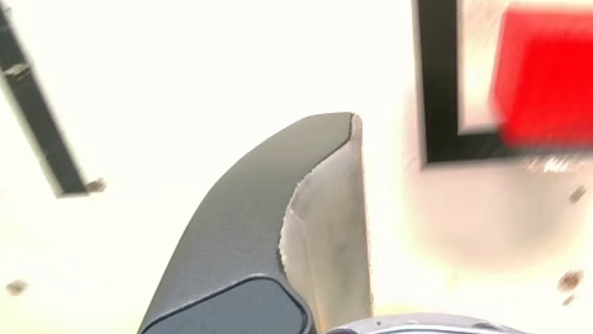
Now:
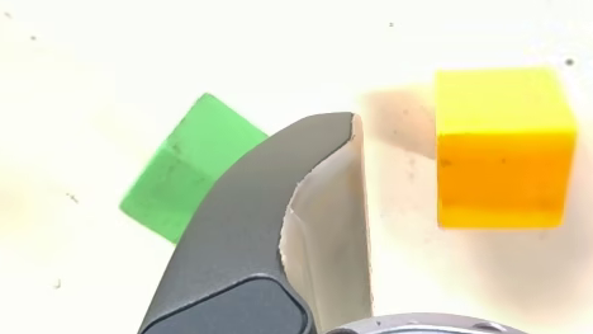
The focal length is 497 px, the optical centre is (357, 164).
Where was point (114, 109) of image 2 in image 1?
hidden
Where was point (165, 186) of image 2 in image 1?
out of view
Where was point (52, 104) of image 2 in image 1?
[118, 318]
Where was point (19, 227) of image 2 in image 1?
out of view
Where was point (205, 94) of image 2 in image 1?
hidden
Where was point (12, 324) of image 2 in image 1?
out of view
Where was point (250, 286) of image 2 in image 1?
on the gripper
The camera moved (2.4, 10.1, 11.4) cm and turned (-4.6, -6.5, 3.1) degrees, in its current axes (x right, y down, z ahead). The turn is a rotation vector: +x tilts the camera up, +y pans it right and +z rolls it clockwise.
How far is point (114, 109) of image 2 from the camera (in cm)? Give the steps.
In image 1: hidden, so can't triangulate
Depth ~ 20.6 cm
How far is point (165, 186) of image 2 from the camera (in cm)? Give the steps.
In image 1: out of view, so can't triangulate
Depth ~ 17.2 cm
